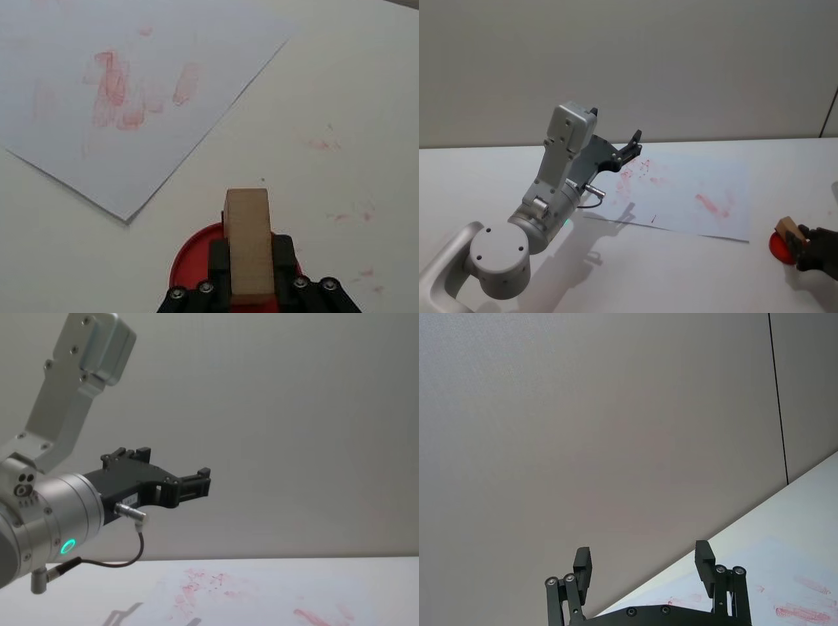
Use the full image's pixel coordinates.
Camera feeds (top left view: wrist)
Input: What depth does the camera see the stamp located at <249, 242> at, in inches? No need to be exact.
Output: 6 inches
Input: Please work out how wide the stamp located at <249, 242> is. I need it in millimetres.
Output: 17 millimetres
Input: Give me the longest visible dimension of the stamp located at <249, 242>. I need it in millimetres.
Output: 46 millimetres
